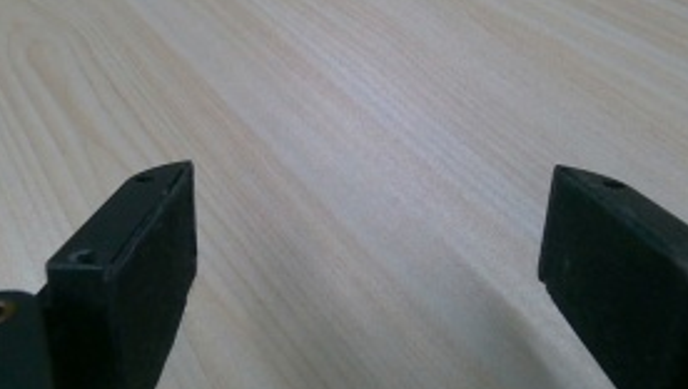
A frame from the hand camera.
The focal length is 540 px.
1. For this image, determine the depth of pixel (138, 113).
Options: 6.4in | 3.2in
6.4in
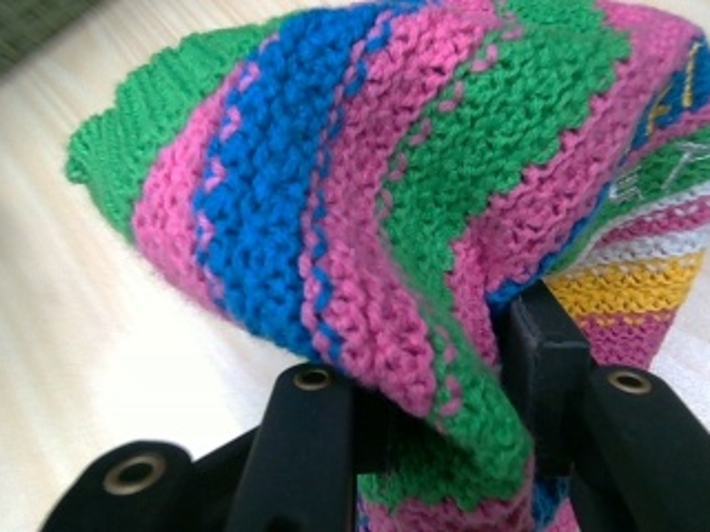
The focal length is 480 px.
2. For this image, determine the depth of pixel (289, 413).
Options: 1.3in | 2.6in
2.6in
